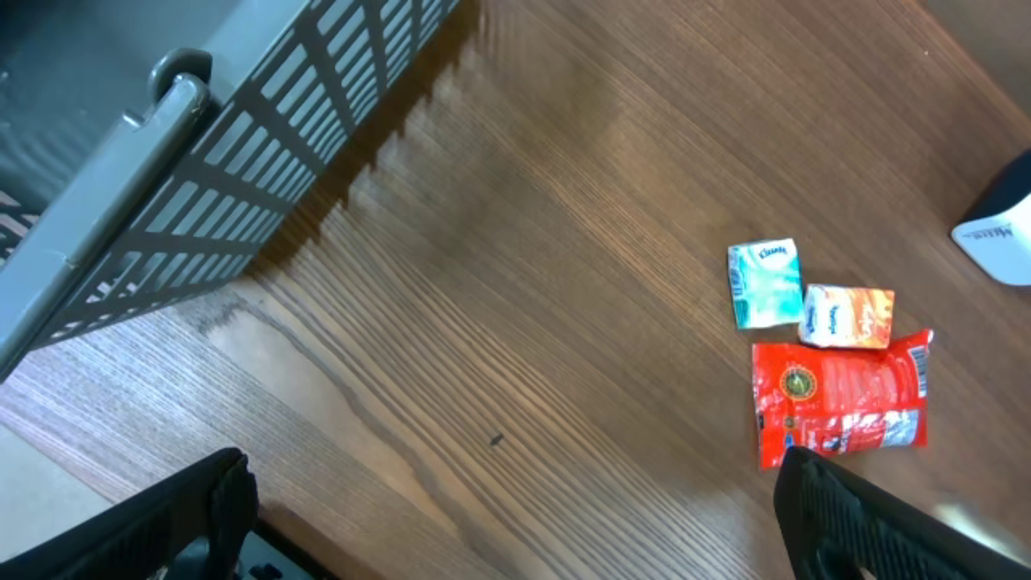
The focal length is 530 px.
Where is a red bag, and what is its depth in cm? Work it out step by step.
Pixel: (840, 397)
Edges: (756, 407), (924, 392)
Span in pixels = √((924 − 756)² + (407 − 392)²) = 169 px
Actual span ≈ 14.1 cm
Depth = focal length × actual span ÷ span in pixels = 530 × 14.1 ÷ 169 = 44.2 cm
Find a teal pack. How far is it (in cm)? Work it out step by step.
Pixel: (764, 260)
Edges: (760, 241), (771, 326)
Span in pixels = √((771 − 760)² + (326 − 241)²) = 86 px
Actual span ≈ 7.2 cm
Depth = focal length × actual span ÷ span in pixels = 530 × 7.2 ÷ 86 = 44.4 cm
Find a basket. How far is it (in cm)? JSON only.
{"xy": [149, 200], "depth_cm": 19.0}
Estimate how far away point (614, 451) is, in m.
0.45
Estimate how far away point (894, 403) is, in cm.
44.4
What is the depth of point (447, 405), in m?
0.43
